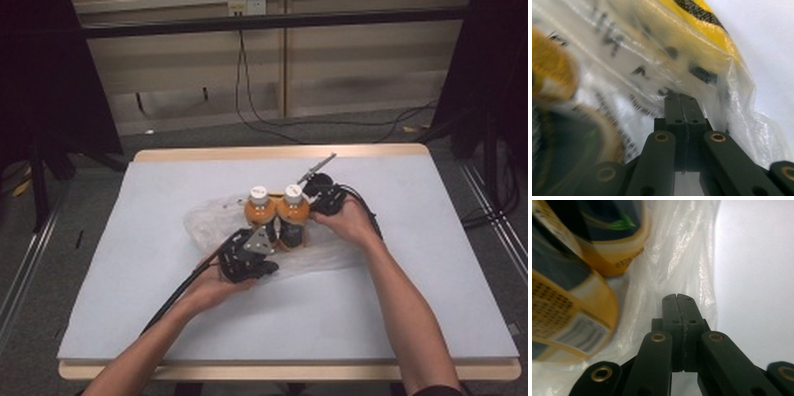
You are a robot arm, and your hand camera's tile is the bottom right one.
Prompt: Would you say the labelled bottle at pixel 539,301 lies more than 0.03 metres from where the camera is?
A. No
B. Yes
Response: B

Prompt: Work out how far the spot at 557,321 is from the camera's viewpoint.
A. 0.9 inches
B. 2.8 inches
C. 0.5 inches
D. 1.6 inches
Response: B

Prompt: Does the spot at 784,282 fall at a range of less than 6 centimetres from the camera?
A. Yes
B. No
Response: B

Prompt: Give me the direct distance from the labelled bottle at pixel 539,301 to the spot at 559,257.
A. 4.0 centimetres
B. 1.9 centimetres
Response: B

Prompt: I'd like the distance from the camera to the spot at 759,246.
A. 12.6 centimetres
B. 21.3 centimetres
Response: A

